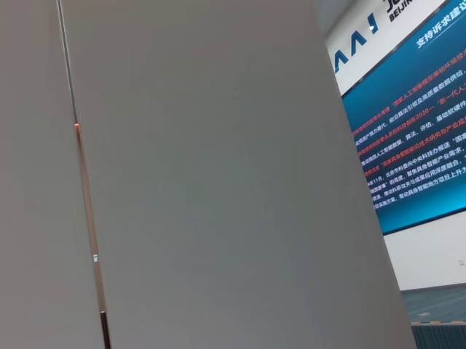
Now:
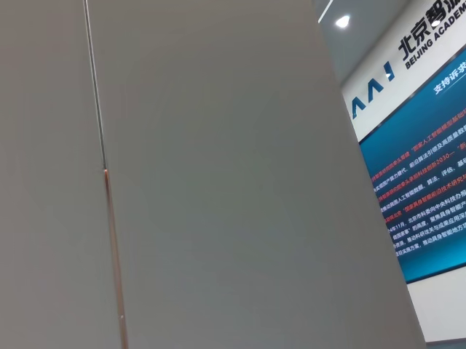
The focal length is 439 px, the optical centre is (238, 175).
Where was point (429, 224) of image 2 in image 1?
[406, 178]
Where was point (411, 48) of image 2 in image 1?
[395, 0]
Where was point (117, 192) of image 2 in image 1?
[88, 134]
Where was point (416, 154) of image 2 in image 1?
[396, 109]
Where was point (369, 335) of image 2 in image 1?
[343, 277]
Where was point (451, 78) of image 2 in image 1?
[434, 32]
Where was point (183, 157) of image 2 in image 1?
[157, 100]
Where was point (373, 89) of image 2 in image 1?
[357, 41]
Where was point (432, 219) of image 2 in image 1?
[409, 173]
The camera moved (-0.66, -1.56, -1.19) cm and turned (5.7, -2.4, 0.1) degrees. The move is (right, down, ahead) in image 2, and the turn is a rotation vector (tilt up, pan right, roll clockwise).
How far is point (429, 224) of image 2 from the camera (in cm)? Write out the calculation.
In image 1: (406, 178)
Lens distortion: small
Corrected for the turn = (406, 178) rotated by (-5.7, 2.4, -0.1) degrees = (429, 222)
Disparity in y = 222 - 224 = -2 px, too small to triangulate
Estimated depth ≈ 524.9 cm
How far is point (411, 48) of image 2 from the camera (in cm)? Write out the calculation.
In image 1: (395, 0)
Lens distortion: small
Corrected for the turn = (395, 0) rotated by (-5.7, 2.4, -0.1) degrees = (410, 46)
Disparity in y = 46 - 48 = -2 px, too small to triangulate
Estimated depth ≈ 521.4 cm
